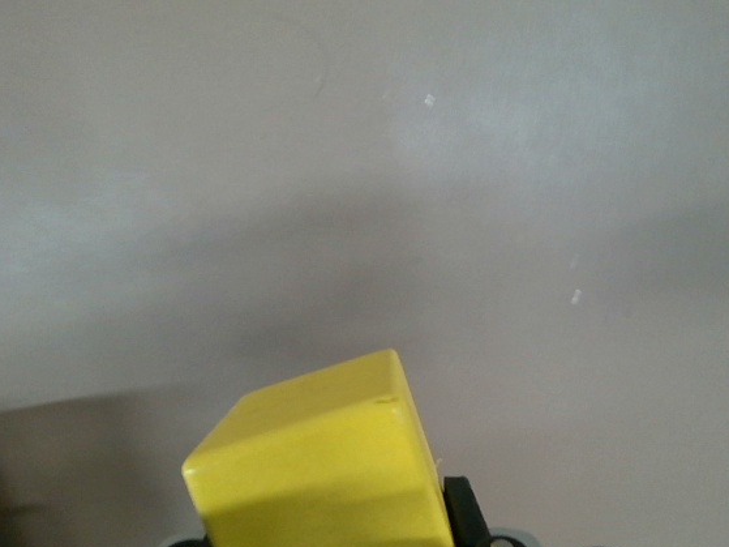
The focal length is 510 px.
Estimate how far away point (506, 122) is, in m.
0.334
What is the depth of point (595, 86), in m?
0.324
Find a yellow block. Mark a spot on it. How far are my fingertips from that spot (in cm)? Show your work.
Where the fingertips would meet: at (356, 499), depth ≈ 16.4 cm
Yellow block: at (314, 490), depth ≈ 10.4 cm
Ahead = object depth - fingertip depth = 10.4 - 16.4 = -6.0 cm
Right of the fingertips ≈ -0.5 cm
Down from the fingertips ≈ -2.4 cm
Straight-line distance = sqrt(ahead^2 + right^2 + down^2) = sqrt((-6.0)^2 + (-0.5)^2 + (-2.4)^2) = 6.5 cm
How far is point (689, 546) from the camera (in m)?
0.411
